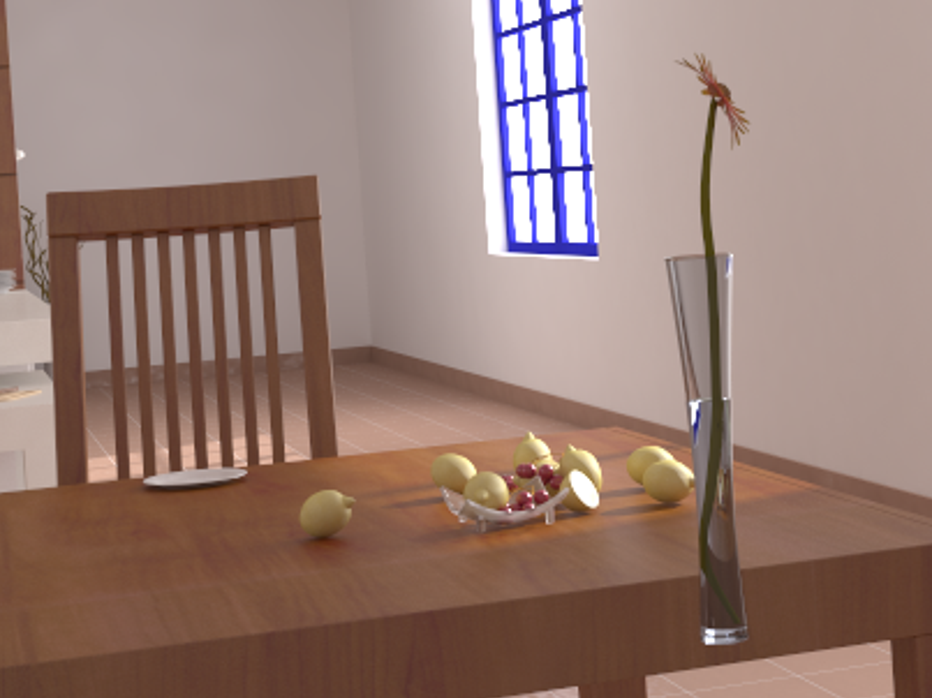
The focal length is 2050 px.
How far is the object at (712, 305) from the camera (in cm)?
126.3
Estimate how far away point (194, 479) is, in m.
2.170
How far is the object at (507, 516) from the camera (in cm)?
177.3
